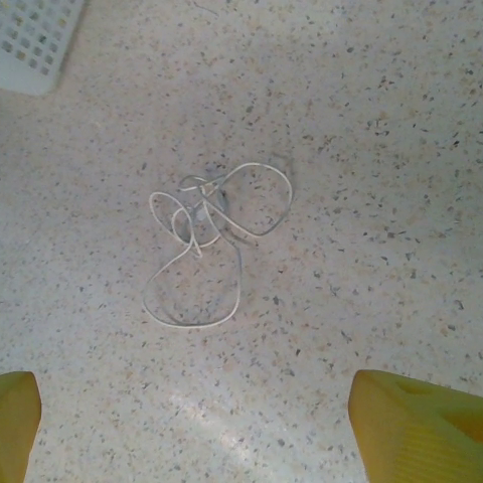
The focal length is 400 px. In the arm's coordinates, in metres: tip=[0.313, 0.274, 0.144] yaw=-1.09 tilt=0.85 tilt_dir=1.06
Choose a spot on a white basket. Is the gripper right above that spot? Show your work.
White basket: pixel (8, 44)
Going straight down, the gripper lands at: (327, 359)
Offset right in the image ≈ -0.196 m
Offset up in the image ≈ 0.227 m
Image right, in the arm's axes = (cos(yaw), sin(yaw)) = (cos(-1.09), sin(-1.09)) = (0.462, -0.887)
Image up, in the arm's axes = (-sin(yaw), cos(yaw)) = (0.887, 0.462)
Move = offset right × image right + offset up × image up = -0.196 × (0.462, -0.887) + 0.227 × (0.887, 0.462) = (0.111, 0.279) m
New position = tip + move = (0.313, 0.274) + (0.111, 0.279) = (0.424, 0.553) m
Distance to move = √(0.111² + 0.279²) = 0.300 m
Lined up (within 0.02 m)? 0.300 ≥ 0.02, so no
